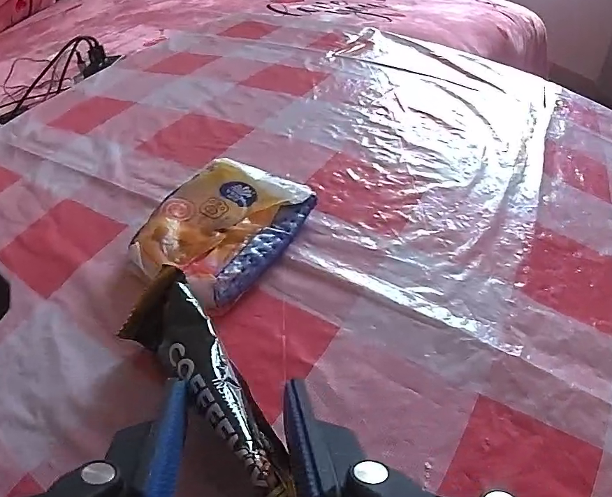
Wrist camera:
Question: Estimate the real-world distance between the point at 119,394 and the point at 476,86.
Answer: About 35.1 centimeters.

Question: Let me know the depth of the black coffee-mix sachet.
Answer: About 11.5 centimeters.

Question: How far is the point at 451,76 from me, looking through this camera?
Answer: About 34.7 centimeters.

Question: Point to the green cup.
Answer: Not in view.

